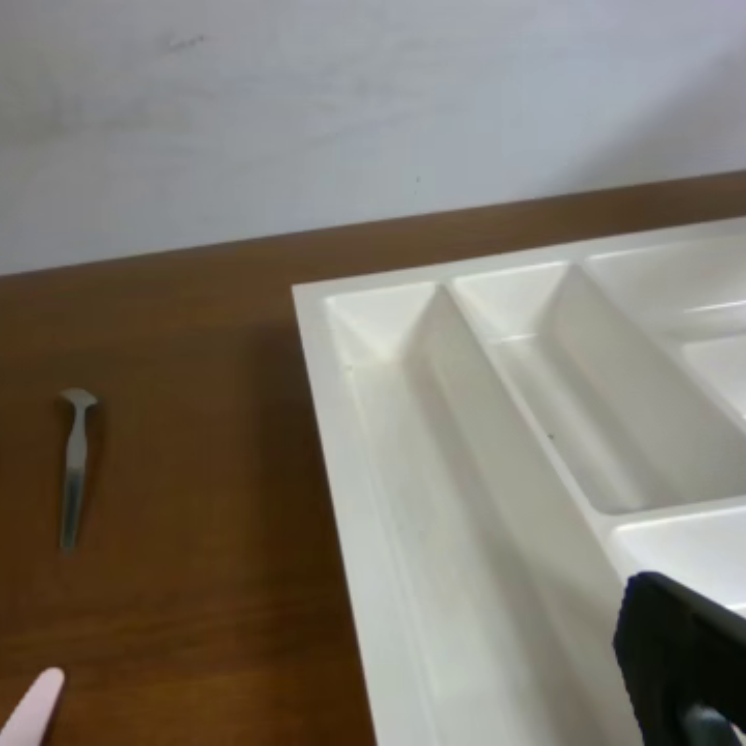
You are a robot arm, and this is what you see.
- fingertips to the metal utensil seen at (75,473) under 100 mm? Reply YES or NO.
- NO
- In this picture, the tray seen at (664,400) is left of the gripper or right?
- right
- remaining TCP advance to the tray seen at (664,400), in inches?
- 8.9 in
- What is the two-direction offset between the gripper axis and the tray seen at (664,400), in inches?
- right by 7.1 in, then down by 3.4 in
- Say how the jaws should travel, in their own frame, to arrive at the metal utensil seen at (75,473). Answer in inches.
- left by 5.0 in, then down by 5.4 in, then forward by 9.3 in
